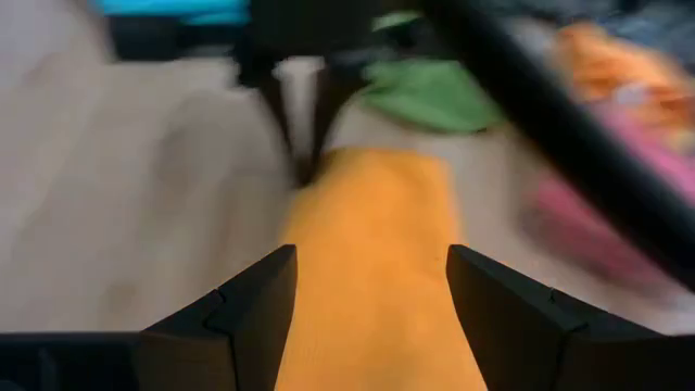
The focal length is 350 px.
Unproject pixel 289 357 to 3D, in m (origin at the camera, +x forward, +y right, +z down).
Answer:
(0.142, -0.022, 0.065)

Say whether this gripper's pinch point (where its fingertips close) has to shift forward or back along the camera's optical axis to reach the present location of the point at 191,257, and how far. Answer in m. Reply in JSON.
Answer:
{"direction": "forward", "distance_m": 0.071}

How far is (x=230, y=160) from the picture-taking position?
0.231 m

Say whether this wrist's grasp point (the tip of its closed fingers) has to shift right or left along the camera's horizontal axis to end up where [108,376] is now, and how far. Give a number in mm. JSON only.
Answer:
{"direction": "left", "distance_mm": 35}

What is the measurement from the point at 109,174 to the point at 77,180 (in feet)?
0.049

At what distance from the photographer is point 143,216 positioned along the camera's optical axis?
0.188 meters

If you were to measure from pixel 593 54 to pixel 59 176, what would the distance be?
0.395m

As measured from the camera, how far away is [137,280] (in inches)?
6.51

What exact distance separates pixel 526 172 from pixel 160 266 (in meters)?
0.301

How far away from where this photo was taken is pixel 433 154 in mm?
298

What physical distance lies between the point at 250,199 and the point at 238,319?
0.522ft

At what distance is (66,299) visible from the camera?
0.152m

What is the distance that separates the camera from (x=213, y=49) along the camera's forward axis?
0.306m

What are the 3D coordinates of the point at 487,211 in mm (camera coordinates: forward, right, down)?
(269, 110, 10)

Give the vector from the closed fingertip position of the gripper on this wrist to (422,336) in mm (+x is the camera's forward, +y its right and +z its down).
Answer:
(46, 24, 43)

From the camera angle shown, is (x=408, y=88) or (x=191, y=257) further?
(x=408, y=88)

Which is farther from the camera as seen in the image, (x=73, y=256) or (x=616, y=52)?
(x=616, y=52)

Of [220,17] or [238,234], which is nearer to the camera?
[238,234]

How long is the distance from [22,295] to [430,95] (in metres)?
0.316

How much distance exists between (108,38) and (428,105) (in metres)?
0.273

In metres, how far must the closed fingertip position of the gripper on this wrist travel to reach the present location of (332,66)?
0.124

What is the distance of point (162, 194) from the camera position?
200 millimetres

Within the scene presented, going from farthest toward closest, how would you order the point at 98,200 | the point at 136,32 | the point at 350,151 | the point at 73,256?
the point at 136,32
the point at 350,151
the point at 98,200
the point at 73,256

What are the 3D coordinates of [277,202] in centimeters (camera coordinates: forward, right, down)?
(21.9, -4.1, 0.3)

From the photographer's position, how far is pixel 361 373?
0.142 meters

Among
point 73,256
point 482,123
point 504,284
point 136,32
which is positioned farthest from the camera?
point 482,123

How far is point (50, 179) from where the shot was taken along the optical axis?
0.187 meters
